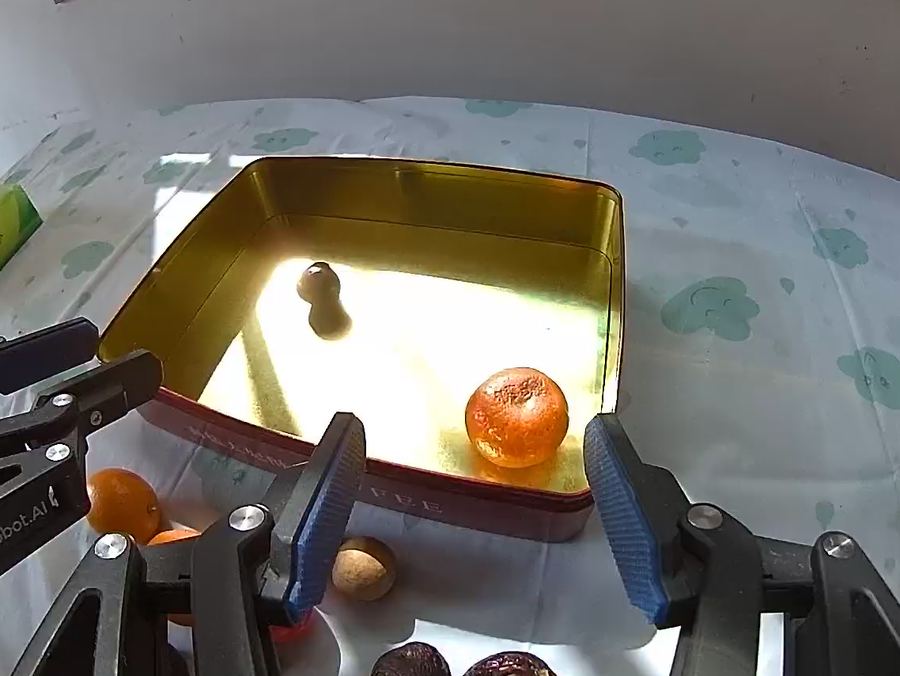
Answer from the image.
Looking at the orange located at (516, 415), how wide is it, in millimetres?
41
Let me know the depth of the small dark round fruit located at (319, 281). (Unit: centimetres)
26
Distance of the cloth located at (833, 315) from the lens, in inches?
10
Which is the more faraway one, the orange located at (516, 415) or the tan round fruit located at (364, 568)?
orange
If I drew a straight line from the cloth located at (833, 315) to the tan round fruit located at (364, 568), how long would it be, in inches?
12
